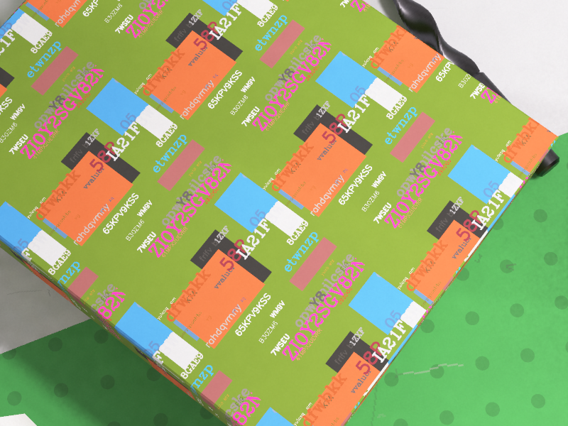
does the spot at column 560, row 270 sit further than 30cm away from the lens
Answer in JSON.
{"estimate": true}
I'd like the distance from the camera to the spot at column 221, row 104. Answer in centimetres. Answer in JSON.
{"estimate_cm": 48.6}
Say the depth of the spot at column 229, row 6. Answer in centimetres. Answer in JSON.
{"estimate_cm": 49.8}
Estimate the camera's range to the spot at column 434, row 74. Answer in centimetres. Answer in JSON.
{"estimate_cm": 49.0}
